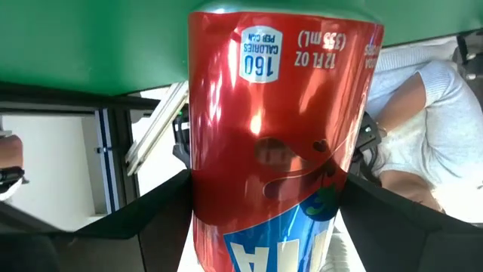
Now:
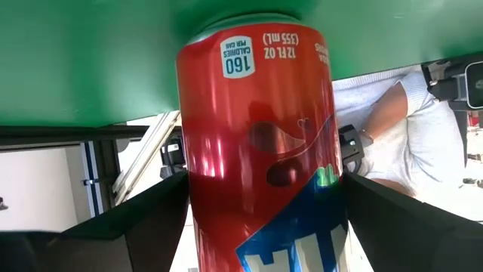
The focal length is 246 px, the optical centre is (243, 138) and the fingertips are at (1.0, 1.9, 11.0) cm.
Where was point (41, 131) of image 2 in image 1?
[54, 92]
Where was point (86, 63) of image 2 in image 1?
out of view
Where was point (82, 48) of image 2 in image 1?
out of view
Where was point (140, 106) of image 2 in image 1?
[153, 76]
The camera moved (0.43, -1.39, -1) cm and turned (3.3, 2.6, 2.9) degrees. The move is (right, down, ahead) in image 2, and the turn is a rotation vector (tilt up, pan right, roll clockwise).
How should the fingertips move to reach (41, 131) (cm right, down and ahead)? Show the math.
In image 1: (54, 92)
Lens distortion: small
With the camera's turn undone = (54, 92) rotated by (-3.3, -2.6, -2.9) degrees = (35, 115)
Shift in y = 115 - 131 = -16 px
Pixels from centre = 115 - 138 = -23 px
Depth = (focal length × move down - pixels from centre × move ahead) / shift = (246 × (-1.39) - (-23) × (-1)) / (-16) = (-341.94 - 23) / (-16) = -364.94 / (-16) = 22.8 cm
Right of the camera ≈ -19.1 cm
Down from the camera ≈ -0.7 cm
From the fingertips = (right, down, depth) - fingertips = (-19.1, -0.7, 22.8) - (1.0, 1.9, 11.0) = (-20.1, -2.6, 11.8) cm
If I closed now, would that point be between the fingertips? no
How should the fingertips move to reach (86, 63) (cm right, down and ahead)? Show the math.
In image 1: out of view, so can't triangulate
Depth ≈ 10.5 cm
Right of the camera = (x - centre x) × depth / focal length = (86 - 243) × 10.5 / 246 = -6.7 cm
Down from the camera = (y - centre y) × depth / focal length = (63 - 138) × 10.5 / 246 = -3.2 cm
From the fingertips = (right, down, depth) - fingertips = (-6.7, -3.2, 10.5) - (1.0, 1.9, 11.0) = (-7.7, -5.1, -0.5) cm
If I closed now, would that point be between the fingertips? no
